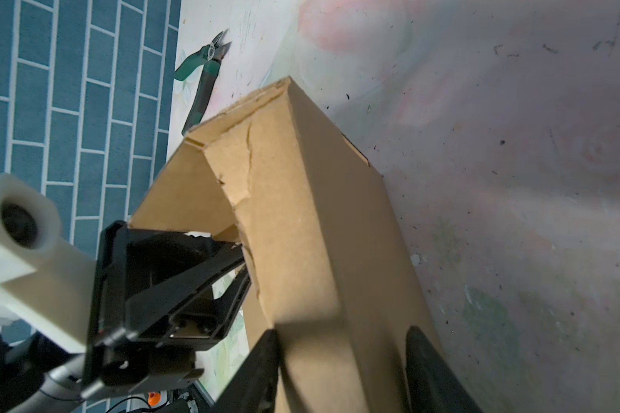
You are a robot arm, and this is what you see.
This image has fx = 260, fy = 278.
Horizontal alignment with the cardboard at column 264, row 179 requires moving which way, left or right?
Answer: Left.
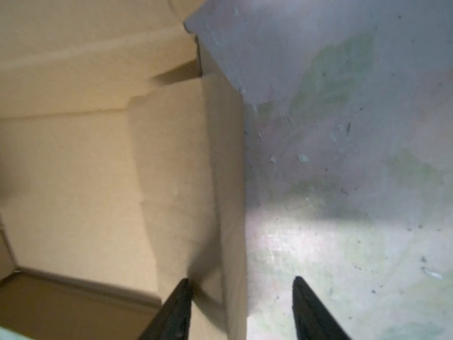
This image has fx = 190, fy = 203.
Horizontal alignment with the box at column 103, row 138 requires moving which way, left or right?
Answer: Left.
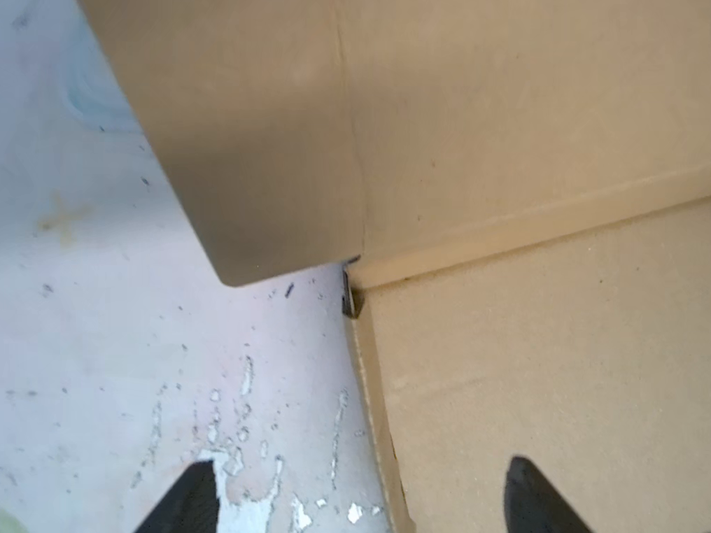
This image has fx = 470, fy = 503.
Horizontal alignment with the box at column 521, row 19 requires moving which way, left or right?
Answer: Right.
